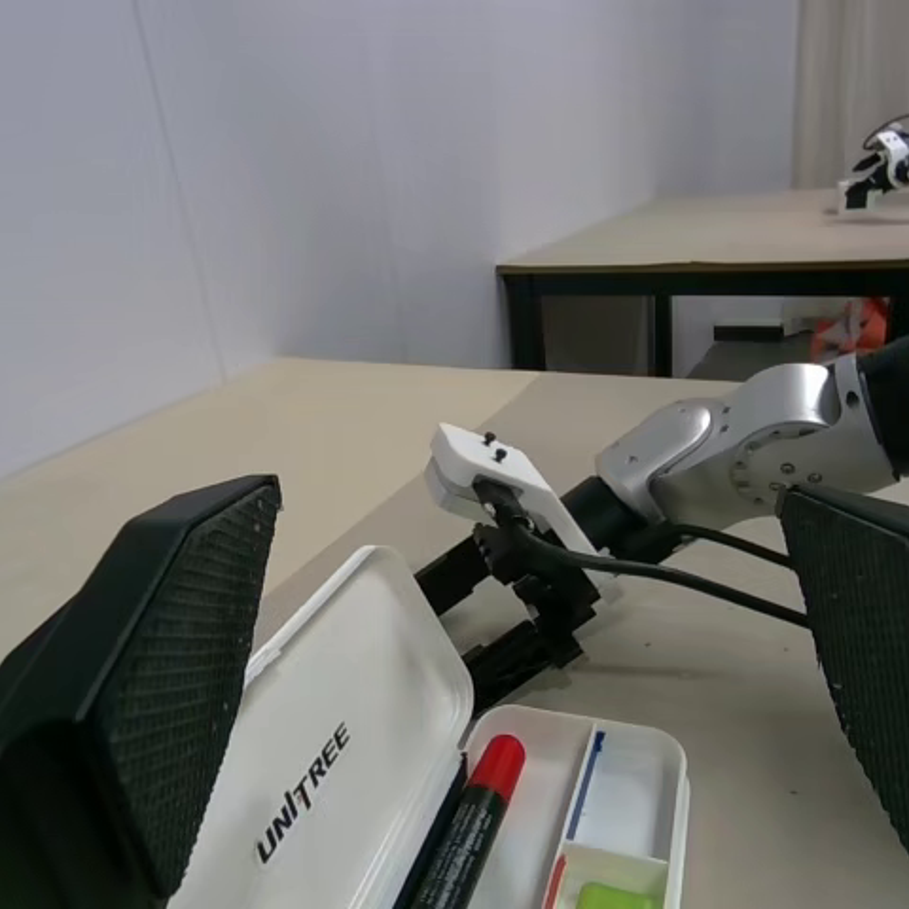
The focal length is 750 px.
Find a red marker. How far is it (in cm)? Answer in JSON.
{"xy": [457, 862], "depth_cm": 24.8}
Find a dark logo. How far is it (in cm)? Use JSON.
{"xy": [298, 800], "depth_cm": 22.9}
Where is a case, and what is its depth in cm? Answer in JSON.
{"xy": [353, 733], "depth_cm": 25.6}
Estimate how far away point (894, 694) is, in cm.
7.6
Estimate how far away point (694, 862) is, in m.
0.26
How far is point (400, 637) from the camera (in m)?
0.29
